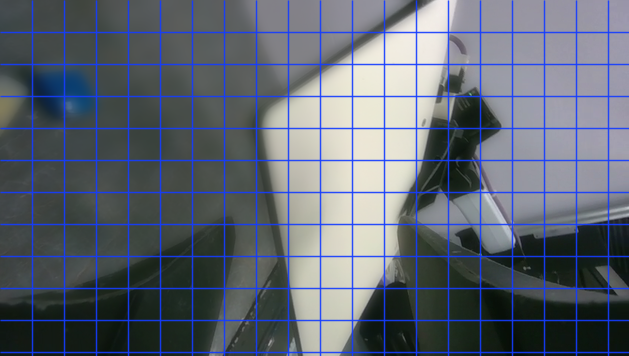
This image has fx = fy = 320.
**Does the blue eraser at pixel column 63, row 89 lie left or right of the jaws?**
Pretty sure it's left.

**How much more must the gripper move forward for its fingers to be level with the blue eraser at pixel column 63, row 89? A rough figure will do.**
I'd say 186 mm.

